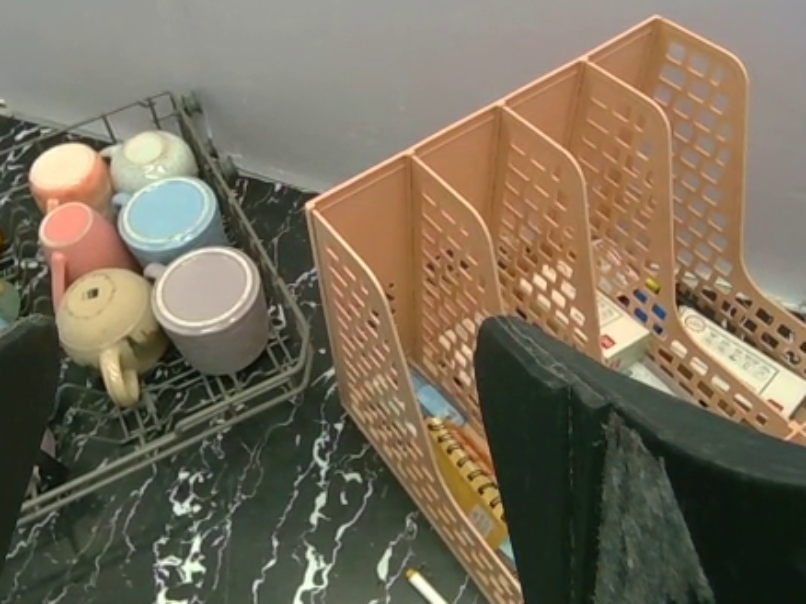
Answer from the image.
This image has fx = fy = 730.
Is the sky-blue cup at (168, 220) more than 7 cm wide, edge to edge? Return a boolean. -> True
